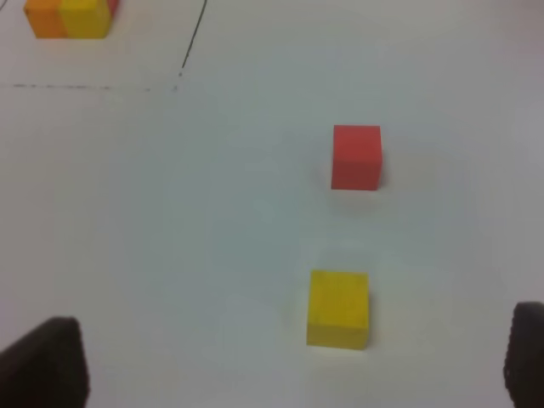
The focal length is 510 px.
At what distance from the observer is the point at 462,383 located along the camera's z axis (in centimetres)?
34.3

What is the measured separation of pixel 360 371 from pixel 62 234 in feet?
0.870

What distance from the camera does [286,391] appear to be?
34.4 centimetres

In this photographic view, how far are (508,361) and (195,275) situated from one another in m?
0.306

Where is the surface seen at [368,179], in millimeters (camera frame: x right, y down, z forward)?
(85, -24, 441)

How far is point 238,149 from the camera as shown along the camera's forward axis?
488 mm

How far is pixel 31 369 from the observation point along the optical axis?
96 millimetres

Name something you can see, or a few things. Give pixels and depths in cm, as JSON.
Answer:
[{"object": "yellow cube", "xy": [338, 309], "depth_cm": 34.5}, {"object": "red cube", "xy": [356, 156], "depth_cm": 42.8}]

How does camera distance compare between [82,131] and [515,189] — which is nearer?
[515,189]

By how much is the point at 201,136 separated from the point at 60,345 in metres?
0.407

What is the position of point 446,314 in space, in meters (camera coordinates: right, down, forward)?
(0.128, 0.077, 0.374)

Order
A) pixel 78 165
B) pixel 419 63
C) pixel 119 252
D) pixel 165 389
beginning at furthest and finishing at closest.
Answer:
pixel 419 63 > pixel 78 165 > pixel 119 252 > pixel 165 389

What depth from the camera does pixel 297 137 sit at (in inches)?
19.49

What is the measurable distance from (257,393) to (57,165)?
28.8cm

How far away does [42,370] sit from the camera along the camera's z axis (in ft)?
0.328

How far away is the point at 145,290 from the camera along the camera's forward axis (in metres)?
0.396

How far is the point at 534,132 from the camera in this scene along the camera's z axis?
48.6 centimetres

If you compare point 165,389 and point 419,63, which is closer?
point 165,389
